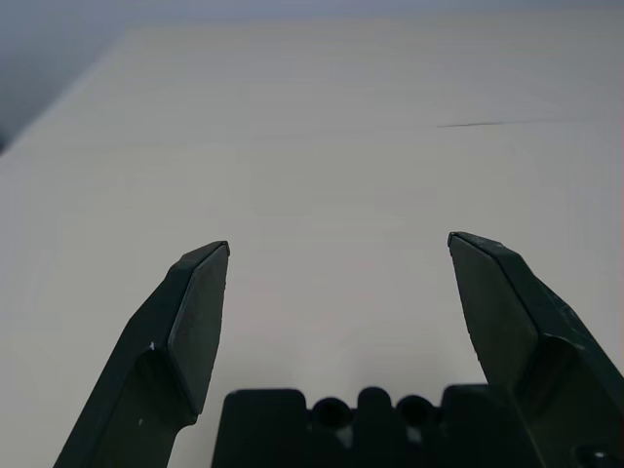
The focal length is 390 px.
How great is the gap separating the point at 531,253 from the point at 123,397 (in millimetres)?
304

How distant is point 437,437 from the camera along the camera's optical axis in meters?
0.06

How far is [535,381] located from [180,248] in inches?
10.17

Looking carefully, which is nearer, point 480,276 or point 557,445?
point 557,445

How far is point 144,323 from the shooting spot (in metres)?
0.09

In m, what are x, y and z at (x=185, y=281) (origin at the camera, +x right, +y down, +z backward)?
(-0.032, 0.012, -0.099)

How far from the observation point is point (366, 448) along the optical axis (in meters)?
0.06

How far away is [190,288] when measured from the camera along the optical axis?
98 millimetres

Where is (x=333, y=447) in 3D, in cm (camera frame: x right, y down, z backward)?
(0.3, 3.4, -6.1)

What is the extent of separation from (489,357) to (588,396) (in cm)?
2.8

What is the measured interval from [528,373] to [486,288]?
0.03 meters

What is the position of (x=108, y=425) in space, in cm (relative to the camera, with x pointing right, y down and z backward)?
(-3.6, 3.3, -6.7)

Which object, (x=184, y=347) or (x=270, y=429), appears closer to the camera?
(x=270, y=429)

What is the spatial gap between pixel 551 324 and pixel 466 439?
0.112 feet

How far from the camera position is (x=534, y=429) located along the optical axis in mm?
82

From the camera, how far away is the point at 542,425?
0.264 ft

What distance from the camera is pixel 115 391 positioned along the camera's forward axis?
72 millimetres

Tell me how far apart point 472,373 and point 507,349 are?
14.5 cm

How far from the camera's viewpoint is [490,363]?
0.320ft

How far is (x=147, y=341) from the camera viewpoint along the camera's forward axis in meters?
0.08

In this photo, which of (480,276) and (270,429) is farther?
(480,276)
